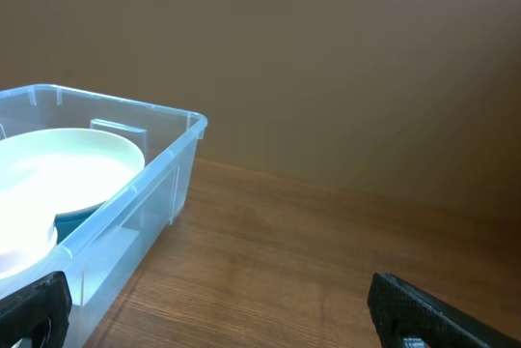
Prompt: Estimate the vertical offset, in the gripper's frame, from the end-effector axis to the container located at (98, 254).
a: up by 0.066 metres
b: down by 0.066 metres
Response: b: down by 0.066 metres

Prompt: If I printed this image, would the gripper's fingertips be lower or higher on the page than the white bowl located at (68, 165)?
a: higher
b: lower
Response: b: lower

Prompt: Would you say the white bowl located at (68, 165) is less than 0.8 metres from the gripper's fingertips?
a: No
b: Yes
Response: b: Yes

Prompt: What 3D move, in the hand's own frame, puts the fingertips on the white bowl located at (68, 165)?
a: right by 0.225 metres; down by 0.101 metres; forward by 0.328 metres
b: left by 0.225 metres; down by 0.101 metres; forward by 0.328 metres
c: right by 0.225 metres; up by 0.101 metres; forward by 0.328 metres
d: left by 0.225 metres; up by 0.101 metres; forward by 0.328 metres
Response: b: left by 0.225 metres; down by 0.101 metres; forward by 0.328 metres

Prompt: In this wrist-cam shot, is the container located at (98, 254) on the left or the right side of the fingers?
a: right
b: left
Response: b: left

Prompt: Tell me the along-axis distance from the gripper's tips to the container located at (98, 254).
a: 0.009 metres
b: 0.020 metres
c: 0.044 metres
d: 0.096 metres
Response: d: 0.096 metres

